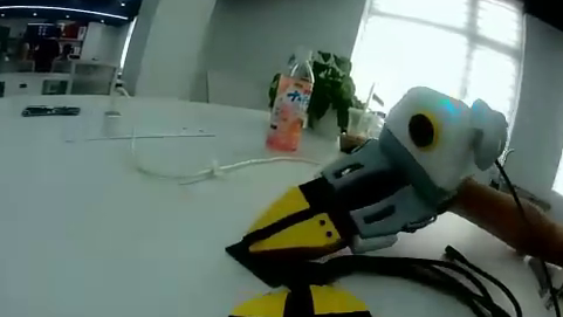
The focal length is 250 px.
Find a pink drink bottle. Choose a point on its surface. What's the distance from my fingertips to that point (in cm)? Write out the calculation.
Where the fingertips would meet: pixel (292, 264), depth ≈ 12.4 cm
Pink drink bottle: pixel (290, 114), depth ≈ 43.6 cm
Forward = object depth - fingertip depth = 43.6 - 12.4 = 31.2 cm
Right of the fingertips ≈ -1.0 cm
Down from the fingertips ≈ -14.9 cm
Total distance = √(forward² + right² + down²) = √(31.2² + (-1.0)² + (-14.9)²) = 34.6 cm
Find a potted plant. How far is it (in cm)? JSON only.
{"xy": [333, 91], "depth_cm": 78.9}
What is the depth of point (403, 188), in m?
0.172
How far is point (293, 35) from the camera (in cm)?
264.5
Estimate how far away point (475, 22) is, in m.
1.620
